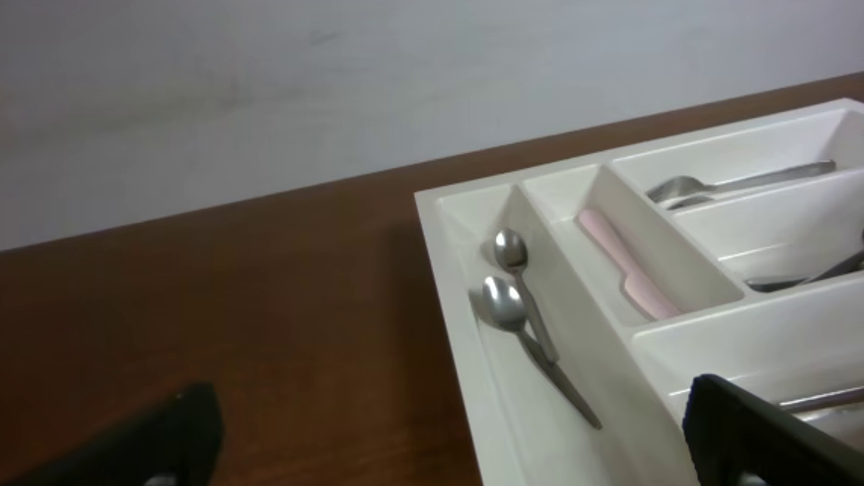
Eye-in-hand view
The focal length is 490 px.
Give me the side offset to the tray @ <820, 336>, measured from the fingertips. (Unit: centimeters) Number only. Count right as positive.
Answer:
21.7
Left or right of the gripper: the spoon @ <507, 244>?
Answer:
right
if the hand moves 60 centimetres straight ahead, does it still fall short of the spoon @ <507, 244>
Answer yes or no.
Answer:
no
